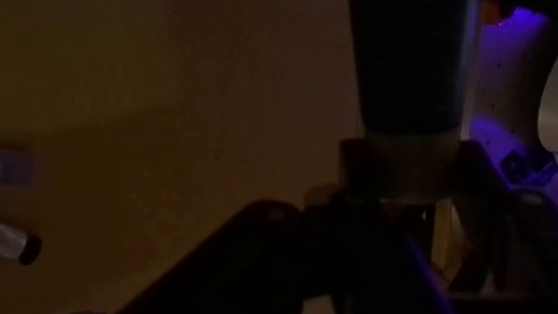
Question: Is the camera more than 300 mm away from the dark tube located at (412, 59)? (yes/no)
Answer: no

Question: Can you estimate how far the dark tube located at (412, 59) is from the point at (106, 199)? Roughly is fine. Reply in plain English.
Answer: Measured point to point, the point at (106, 199) and the dark tube located at (412, 59) are 285 mm apart.

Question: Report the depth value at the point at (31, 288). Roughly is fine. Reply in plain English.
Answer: In camera coordinates, the point at (31, 288) has a depth of 365 mm.

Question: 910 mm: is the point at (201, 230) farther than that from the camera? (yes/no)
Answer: no

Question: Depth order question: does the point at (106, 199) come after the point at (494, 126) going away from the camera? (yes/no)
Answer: no

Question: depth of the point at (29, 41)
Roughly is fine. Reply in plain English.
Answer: The point at (29, 41) sits 303 mm from the camera.

